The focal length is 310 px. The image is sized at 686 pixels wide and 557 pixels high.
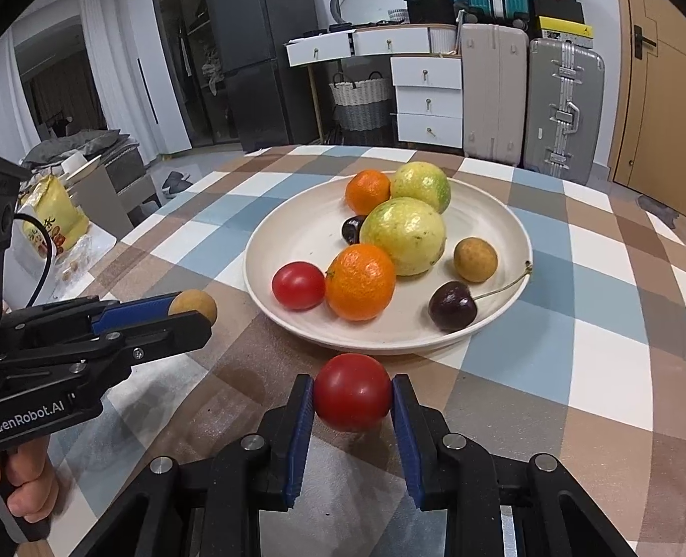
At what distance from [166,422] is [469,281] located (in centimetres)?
20.7

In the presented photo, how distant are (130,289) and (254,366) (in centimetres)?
18.5

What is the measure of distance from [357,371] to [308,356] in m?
0.067

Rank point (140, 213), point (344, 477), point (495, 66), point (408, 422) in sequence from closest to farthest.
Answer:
point (408, 422) → point (344, 477) → point (495, 66) → point (140, 213)

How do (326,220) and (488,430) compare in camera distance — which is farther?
(326,220)

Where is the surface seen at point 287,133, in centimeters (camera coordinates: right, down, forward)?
(-36.1, -94.6, 182.3)

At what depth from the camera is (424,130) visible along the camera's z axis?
1.404 metres

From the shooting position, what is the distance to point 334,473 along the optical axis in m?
0.118

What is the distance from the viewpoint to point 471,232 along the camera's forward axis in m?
0.227

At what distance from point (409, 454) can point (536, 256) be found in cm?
19.4

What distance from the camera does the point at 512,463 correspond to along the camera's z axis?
6.6 cm

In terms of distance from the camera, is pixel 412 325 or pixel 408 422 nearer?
pixel 408 422

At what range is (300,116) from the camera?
177.3 centimetres

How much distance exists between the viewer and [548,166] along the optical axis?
1.116 metres

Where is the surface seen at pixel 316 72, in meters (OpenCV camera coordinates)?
(-0.170, -1.270, 1.588)

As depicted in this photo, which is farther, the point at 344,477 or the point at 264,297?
the point at 264,297

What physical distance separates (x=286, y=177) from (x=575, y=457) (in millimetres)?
394

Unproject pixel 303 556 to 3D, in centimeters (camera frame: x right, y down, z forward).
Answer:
(-1.8, 11.4, 8.8)

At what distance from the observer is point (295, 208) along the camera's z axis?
26.0 cm

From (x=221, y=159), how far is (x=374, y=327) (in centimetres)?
246.1

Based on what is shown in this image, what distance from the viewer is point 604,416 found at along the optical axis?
0.348 feet

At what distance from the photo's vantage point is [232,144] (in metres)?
2.276

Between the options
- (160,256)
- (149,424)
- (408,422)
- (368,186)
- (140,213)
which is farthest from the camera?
(140,213)
